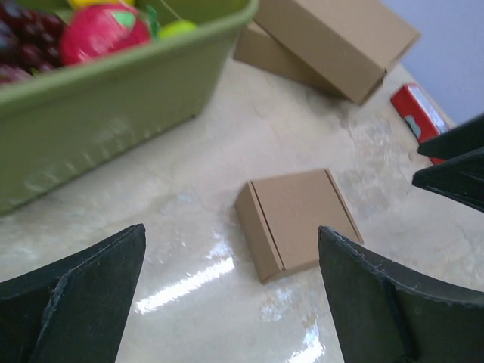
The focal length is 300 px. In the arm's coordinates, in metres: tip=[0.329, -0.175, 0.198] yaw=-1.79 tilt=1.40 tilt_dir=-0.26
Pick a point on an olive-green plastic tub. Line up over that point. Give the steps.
Olive-green plastic tub: at (69, 120)
Spot straight below the gripper: (187, 300)
Offset right in the picture ≈ -0.117 m
Offset up in the picture ≈ 0.107 m
Picture right, in the arm's axes = (cos(yaw), sin(yaw)) = (cos(-1.79), sin(-1.79)) = (-0.217, -0.976)
Picture up, in the arm's axes = (-sin(yaw), cos(yaw)) = (0.976, -0.217)
Move = offset right × picture right + offset up × picture up = -0.117 × (-0.217, -0.976) + 0.107 × (0.976, -0.217) = (0.130, 0.091) m
Target = tip + move = (0.329, -0.175) + (0.130, 0.091) = (0.459, -0.084) m
Length of the move = √(0.130² + 0.091²) = 0.159 m
Lined up already (within 0.02 m)? 0.159 ≥ 0.02, so no
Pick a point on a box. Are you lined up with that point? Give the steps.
Box: at (283, 209)
Spot straight below the gripper: (187, 300)
Offset right in the picture ≈ 0.086 m
Offset up in the picture ≈ 0.087 m
Picture right, in the arm's axes = (cos(yaw), sin(yaw)) = (cos(-1.79), sin(-1.79)) = (-0.217, -0.976)
Picture up, in the arm's axes = (-sin(yaw), cos(yaw)) = (0.976, -0.217)
Move = offset right × picture right + offset up × picture up = 0.086 × (-0.217, -0.976) + 0.087 × (0.976, -0.217) = (0.066, -0.103) m
Target = tip + move = (0.329, -0.175) + (0.066, -0.103) = (0.395, -0.278) m
Length of the move = √(0.066² + (-0.103)²) = 0.122 m
Lined up (within 0.02 m)? 0.122 ≥ 0.02, so no
